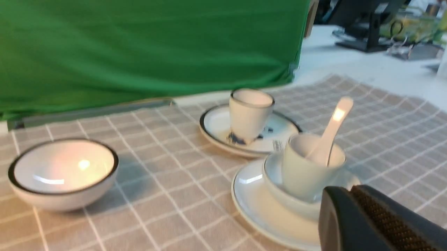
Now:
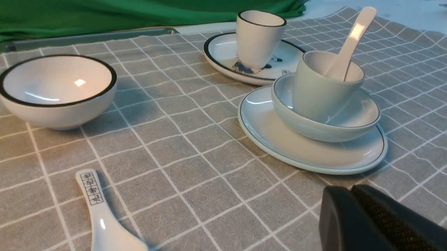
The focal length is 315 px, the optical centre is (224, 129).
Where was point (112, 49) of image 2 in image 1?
[115, 123]
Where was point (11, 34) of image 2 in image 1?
[21, 111]
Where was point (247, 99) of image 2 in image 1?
[239, 176]
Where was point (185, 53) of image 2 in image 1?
[182, 124]
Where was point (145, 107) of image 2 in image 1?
[144, 183]
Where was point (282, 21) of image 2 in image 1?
[271, 100]
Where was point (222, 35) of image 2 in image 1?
[216, 108]
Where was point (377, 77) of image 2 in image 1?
[363, 144]
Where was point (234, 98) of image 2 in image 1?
[228, 170]
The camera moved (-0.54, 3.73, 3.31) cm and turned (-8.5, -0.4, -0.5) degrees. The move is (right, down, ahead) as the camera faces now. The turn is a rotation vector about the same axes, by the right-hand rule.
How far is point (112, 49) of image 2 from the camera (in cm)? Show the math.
Same point in image 1: (115, 123)
Lens distortion: small
With the camera's turn undone = (115, 123) rotated by (8.5, 0.4, 0.5) degrees = (116, 75)
Parallax in y = 75 - 49 = 26 px
Pixels from centre = 75 - 129 = -54 px
Depth = (focal length * move down - pixels from centre * move ahead) / parallax = (315 * 3.73 - (-54) * 3.31) / 26 = (1174.95 - (-178.74)) / 26 = 1353.69 / 26 = 52.1 cm
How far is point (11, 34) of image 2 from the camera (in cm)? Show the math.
Same point in image 1: (21, 111)
Lens distortion: small
With the camera's turn undone = (21, 111) rotated by (8.5, 0.4, 0.5) degrees = (20, 62)
Parallax in y = 62 - 34 = 28 px
Pixels from centre = 62 - 129 = -67 px
Depth = (focal length * move down - pixels from centre * move ahead) / parallax = (315 * 3.73 - (-67) * 3.31) / 28 = (1174.95 - (-221.77)) / 28 = 1396.72 / 28 = 49.9 cm
